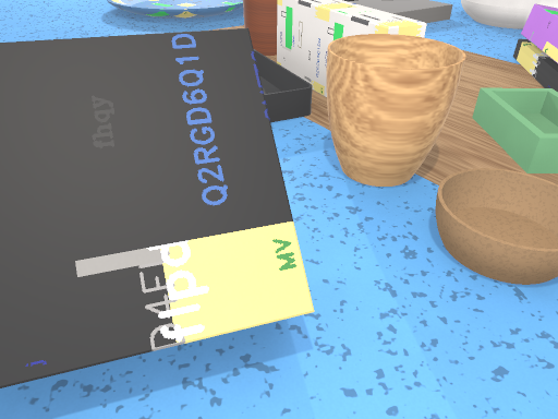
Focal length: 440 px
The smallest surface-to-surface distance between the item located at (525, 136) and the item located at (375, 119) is 4.9 cm.
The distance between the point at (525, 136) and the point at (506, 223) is 6.7 cm.
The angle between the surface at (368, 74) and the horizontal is 89°.
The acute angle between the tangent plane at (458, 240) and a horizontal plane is 78°.
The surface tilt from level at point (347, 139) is 77°.
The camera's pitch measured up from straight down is 56°.
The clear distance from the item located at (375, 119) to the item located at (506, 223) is 1.9 cm.
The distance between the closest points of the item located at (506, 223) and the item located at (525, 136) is 4.2 cm.
